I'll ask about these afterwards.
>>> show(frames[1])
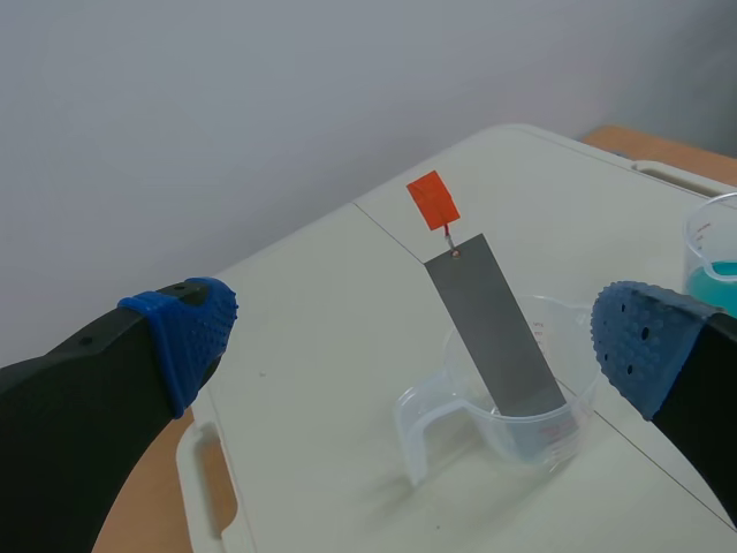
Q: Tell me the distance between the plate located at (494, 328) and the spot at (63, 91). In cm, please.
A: 54.8 centimetres
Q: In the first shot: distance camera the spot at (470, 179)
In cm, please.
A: 57.6 centimetres
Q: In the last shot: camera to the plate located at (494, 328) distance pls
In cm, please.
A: 29.7 centimetres
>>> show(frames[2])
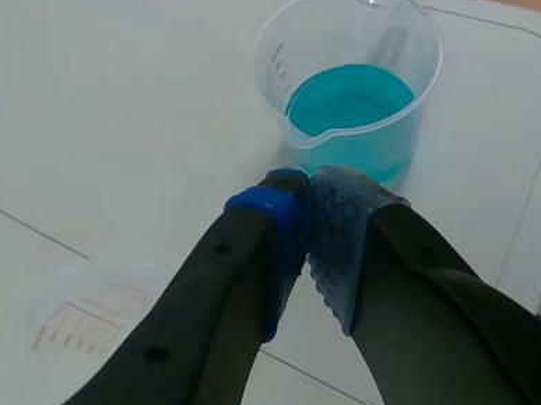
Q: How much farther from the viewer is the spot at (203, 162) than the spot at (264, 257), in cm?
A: 25.0 centimetres
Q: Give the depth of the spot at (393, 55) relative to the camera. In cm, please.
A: 31.3 centimetres
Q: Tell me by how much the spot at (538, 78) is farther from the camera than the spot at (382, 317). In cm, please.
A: 22.9 centimetres
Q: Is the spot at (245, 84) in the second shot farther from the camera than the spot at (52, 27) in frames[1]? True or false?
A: false
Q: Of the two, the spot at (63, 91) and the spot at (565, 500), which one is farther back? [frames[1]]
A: the spot at (63, 91)
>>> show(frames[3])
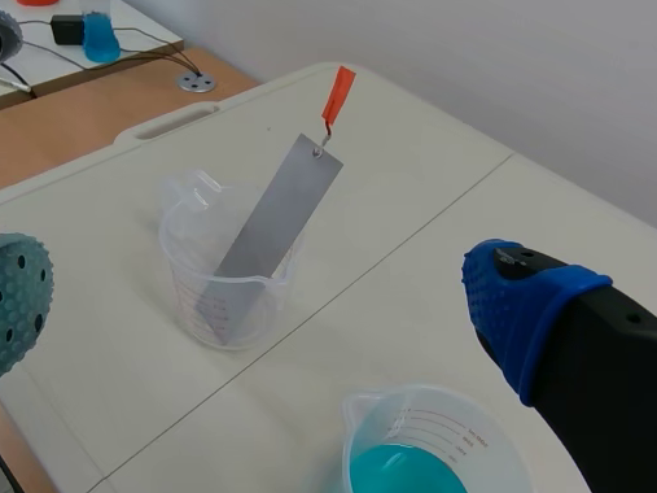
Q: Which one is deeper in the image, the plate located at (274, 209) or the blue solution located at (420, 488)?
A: the plate
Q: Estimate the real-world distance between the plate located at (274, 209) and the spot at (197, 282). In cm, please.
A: 7.6 centimetres
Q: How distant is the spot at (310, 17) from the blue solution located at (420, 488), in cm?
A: 76.7 centimetres
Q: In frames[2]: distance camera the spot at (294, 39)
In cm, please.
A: 30.5 centimetres
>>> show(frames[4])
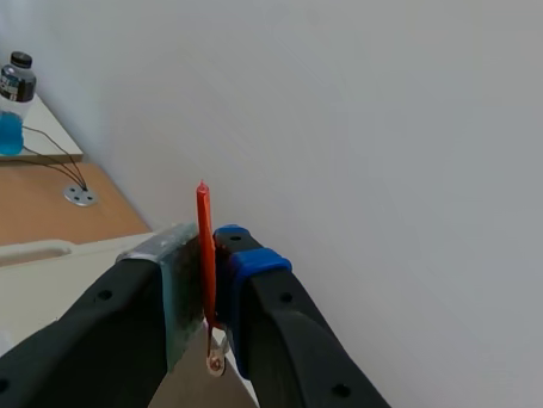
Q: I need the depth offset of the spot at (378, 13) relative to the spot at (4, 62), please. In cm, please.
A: -68.0 centimetres
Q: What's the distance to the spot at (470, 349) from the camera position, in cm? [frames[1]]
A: 29.9 centimetres
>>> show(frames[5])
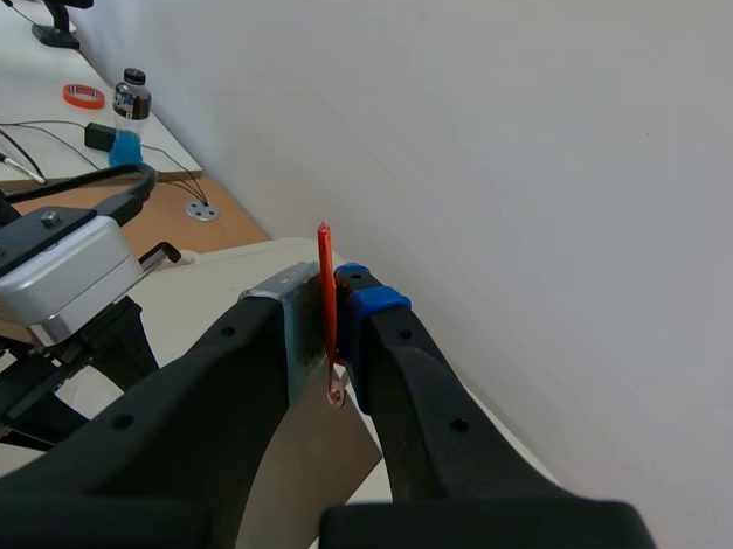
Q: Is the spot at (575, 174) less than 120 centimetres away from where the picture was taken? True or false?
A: true
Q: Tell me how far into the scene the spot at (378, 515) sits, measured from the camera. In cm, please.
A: 4.3 centimetres
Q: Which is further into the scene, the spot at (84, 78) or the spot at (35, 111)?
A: the spot at (84, 78)
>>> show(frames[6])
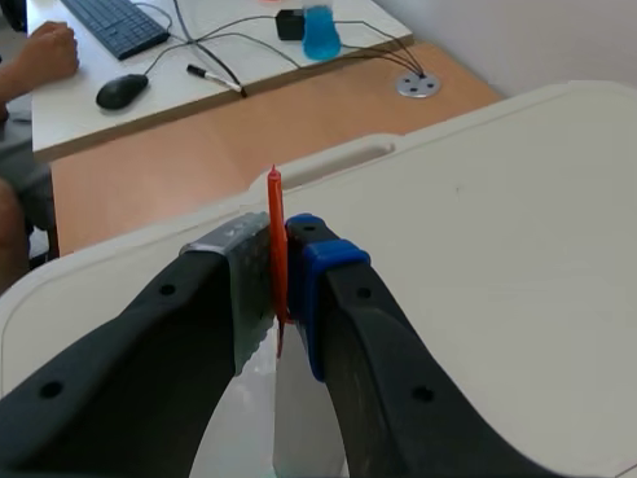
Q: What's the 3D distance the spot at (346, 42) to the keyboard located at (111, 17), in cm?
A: 52.4 centimetres
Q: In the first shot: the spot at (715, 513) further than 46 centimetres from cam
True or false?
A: false
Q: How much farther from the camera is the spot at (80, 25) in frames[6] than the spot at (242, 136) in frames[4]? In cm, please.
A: 25.1 centimetres
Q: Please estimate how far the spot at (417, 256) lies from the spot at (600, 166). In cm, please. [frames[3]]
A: 36.5 centimetres
